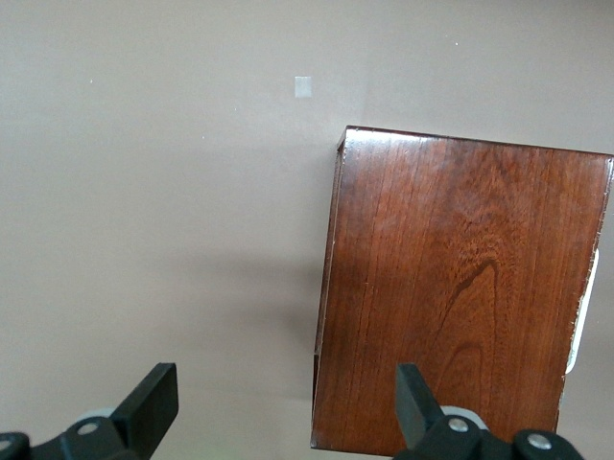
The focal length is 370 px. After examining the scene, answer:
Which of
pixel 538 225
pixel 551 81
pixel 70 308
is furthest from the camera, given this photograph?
pixel 70 308

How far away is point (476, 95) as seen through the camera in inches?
21.37

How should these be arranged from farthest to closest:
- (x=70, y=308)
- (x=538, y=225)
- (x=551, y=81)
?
(x=70, y=308) → (x=551, y=81) → (x=538, y=225)

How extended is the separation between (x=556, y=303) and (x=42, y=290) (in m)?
0.724

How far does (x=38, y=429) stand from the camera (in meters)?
0.641

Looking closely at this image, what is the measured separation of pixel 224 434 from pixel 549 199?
60.5cm

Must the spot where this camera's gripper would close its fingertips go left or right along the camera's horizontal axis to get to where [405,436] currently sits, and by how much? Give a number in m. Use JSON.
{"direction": "right", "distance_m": 0.045}

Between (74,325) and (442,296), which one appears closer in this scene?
(442,296)

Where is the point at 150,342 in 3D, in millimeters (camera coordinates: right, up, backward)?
(-265, -180, -612)

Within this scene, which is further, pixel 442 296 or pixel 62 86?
pixel 62 86

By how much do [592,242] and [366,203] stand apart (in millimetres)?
226

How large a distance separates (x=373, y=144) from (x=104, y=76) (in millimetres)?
441

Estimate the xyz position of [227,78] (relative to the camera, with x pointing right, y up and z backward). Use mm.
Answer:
(-121, 230, -545)

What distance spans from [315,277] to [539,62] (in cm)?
45.8

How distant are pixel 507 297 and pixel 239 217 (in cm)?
38.2

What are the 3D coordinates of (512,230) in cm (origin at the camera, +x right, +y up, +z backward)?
(19.9, 0.4, -36.3)

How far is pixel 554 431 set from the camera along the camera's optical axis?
0.396m

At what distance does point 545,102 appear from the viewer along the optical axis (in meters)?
0.542

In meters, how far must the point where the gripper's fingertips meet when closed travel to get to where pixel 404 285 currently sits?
0.234

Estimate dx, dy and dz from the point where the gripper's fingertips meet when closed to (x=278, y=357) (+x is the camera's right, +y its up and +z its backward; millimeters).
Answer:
(-41, -142, -448)

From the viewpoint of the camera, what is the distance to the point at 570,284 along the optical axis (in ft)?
1.212

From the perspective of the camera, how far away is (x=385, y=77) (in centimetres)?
54.1

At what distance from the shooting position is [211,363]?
0.616 metres

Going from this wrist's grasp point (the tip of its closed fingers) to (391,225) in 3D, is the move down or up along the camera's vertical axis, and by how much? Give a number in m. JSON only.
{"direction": "up", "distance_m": 0.071}

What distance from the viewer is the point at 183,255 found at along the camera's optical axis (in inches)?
23.18

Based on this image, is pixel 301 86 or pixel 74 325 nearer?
pixel 301 86

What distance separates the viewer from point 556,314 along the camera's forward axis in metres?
0.375
